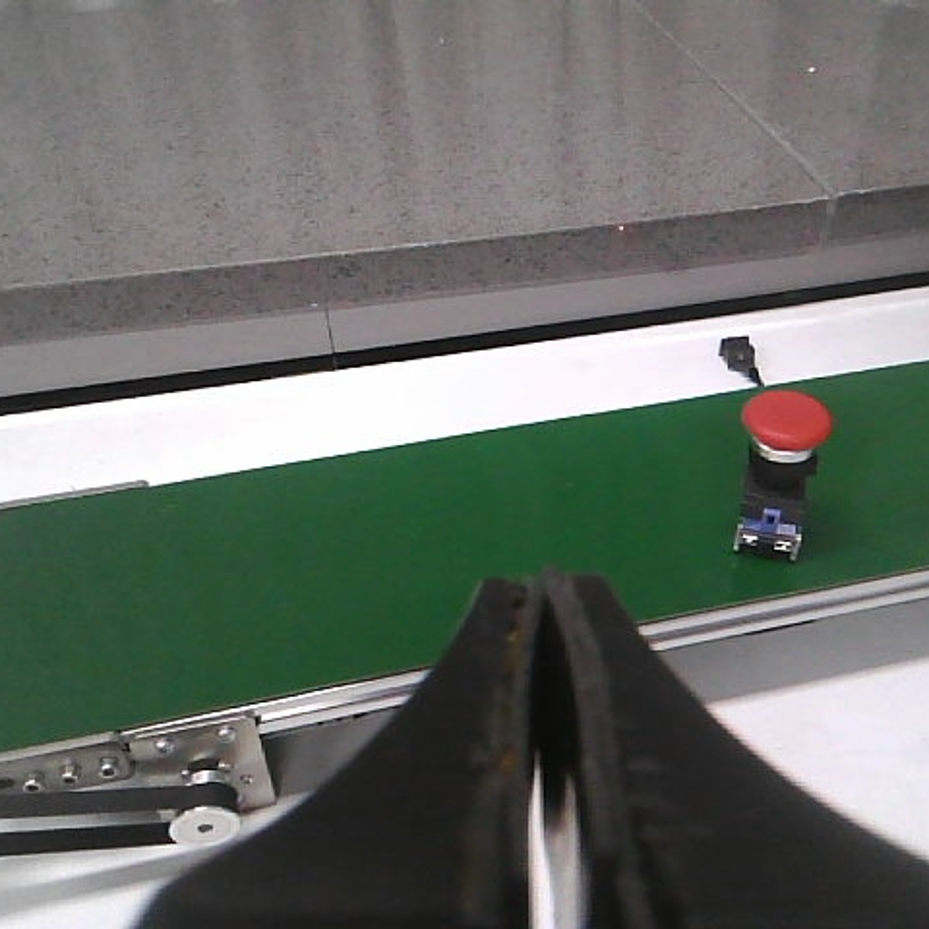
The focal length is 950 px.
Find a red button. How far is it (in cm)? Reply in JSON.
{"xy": [782, 422], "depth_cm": 41.7}
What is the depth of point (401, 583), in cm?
44.4
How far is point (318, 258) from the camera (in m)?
0.631
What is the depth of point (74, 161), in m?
0.751
